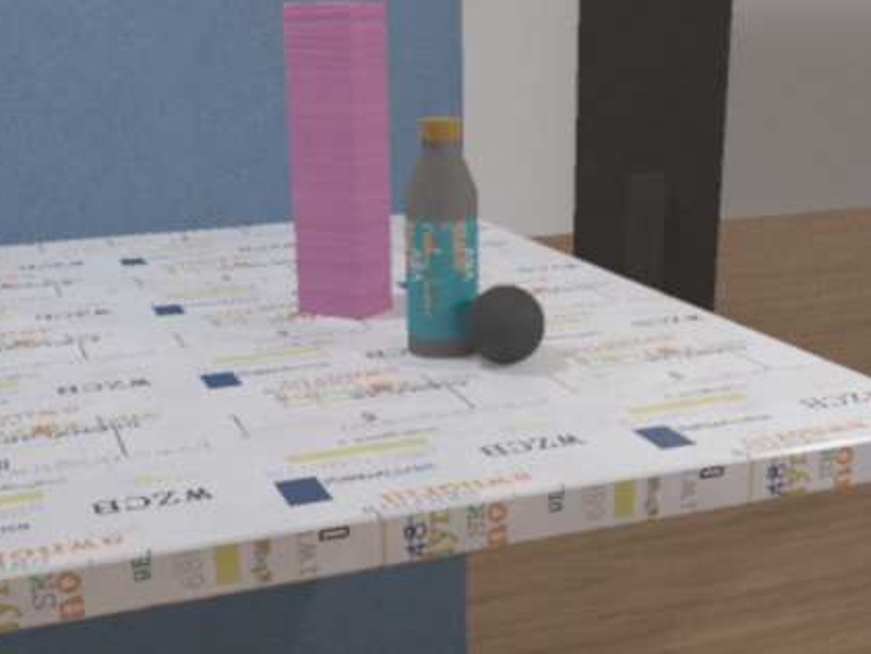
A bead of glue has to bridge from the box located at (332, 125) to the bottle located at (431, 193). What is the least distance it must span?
~8 centimeters.

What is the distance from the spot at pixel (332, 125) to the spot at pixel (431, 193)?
~15 centimeters.

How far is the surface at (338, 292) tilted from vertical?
~0 degrees.

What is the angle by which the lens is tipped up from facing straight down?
~75 degrees.

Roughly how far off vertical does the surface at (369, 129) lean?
~0 degrees.

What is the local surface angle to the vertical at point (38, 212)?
~0 degrees.

